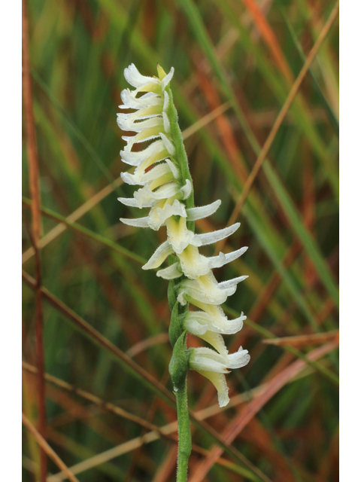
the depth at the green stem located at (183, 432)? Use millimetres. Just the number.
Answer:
130
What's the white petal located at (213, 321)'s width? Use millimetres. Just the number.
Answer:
4
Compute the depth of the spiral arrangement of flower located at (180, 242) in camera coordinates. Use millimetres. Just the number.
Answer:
127
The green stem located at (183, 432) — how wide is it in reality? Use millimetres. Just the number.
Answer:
2
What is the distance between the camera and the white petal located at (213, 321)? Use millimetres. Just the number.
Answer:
133
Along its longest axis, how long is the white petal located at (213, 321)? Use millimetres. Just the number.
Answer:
10
